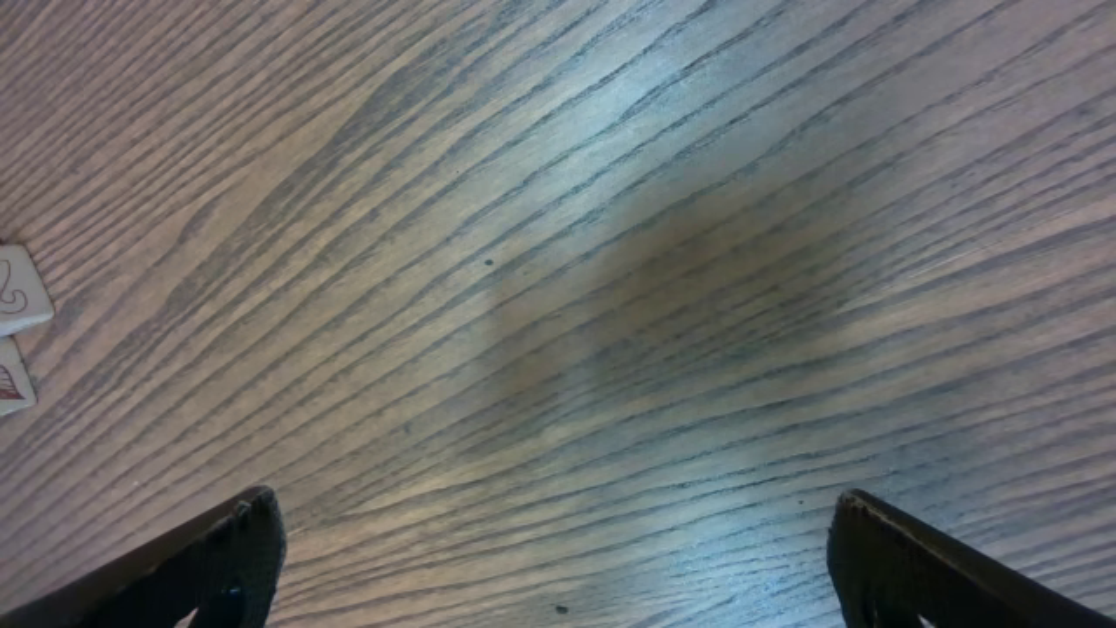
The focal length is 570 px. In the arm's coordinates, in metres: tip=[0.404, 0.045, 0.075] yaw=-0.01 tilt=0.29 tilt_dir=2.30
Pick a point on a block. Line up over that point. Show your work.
Block: at (28, 299)
Going straight down, the gripper lands at: (606, 370)
Offset right in the image ≈ -0.218 m
Offset up in the image ≈ 0.013 m
Image right, in the arm's axes = (cos(yaw), sin(yaw)) = (cos(-0.01), sin(-0.01)) = (1.000, -0.010)
Image up, in the arm's axes = (-sin(yaw), cos(yaw)) = (0.010, 1.000)
Move = offset right * image right + offset up * image up = -0.218 * (1.000, -0.010) + 0.013 * (0.010, 1.000) = (-0.218, 0.015) m
Goal = tip + move = (0.404, 0.045) + (-0.218, 0.015) = (0.186, 0.060) m
Length of the move = sqrt((-0.218)^2 + 0.015^2) = 0.219 m
Lined up before moving (within 0.02 m)? 0.219 >= 0.02, so no
